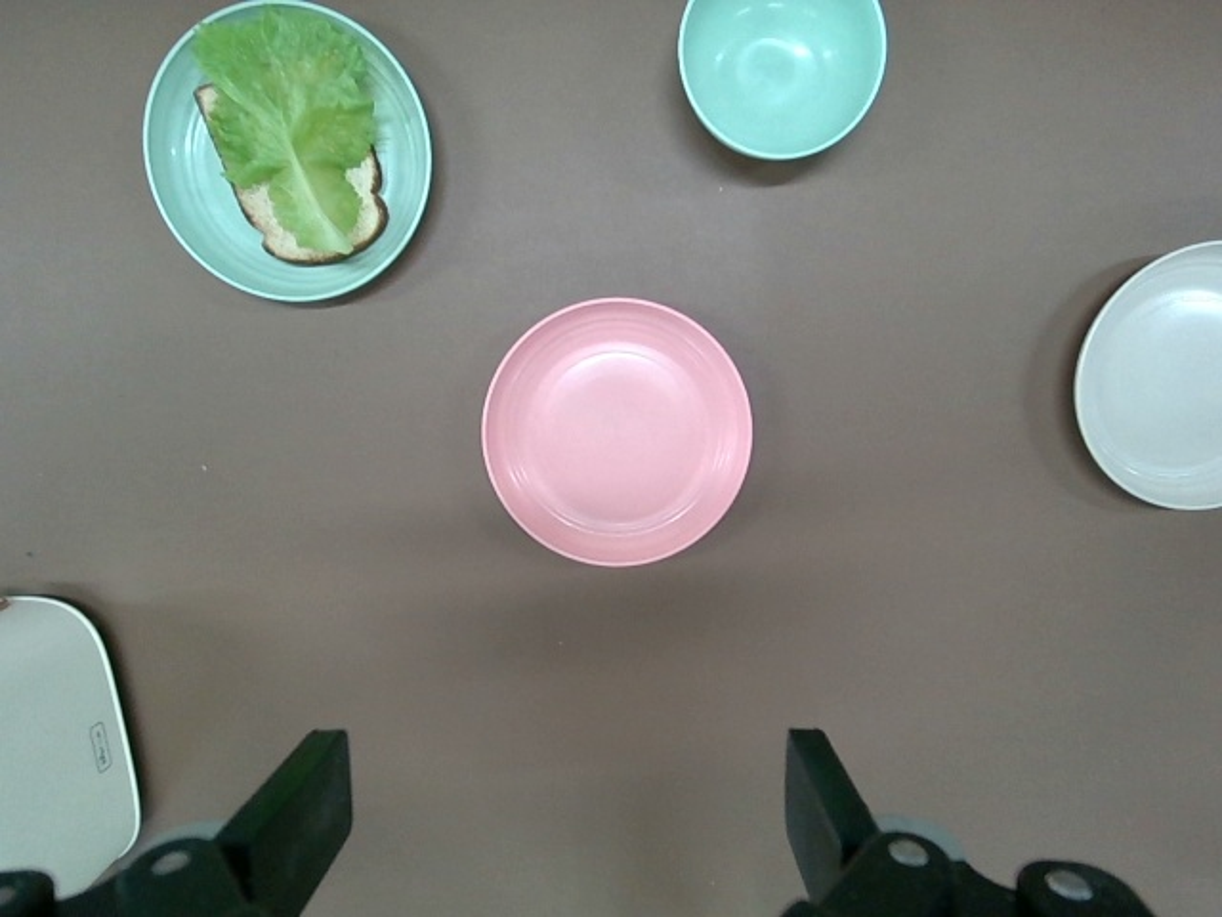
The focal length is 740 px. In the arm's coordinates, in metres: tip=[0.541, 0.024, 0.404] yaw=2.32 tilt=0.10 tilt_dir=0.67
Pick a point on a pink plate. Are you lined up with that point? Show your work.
Pink plate: pixel (617, 432)
Spot straight below the gripper: (607, 447)
Offset right in the picture: about 0.007 m
Offset up in the picture: about 0.011 m
Picture right, in the arm's axes = (cos(yaw), sin(yaw)) = (cos(2.32), sin(2.32)) = (-0.681, 0.732)
Picture up, in the arm's axes = (-sin(yaw), cos(yaw)) = (-0.732, -0.681)
Move = offset right * picture right + offset up * picture up = 0.007 * (-0.681, 0.732) + 0.011 * (-0.732, -0.681) = (-0.013, -0.002) m
New position = tip + move = (0.541, 0.024) + (-0.013, -0.002) = (0.528, 0.022) m
Distance to move = sqrt((-0.013)^2 + (-0.002)^2) = 0.013 m
Lined up (within 0.02 m)? 0.013 < 0.02, so yes
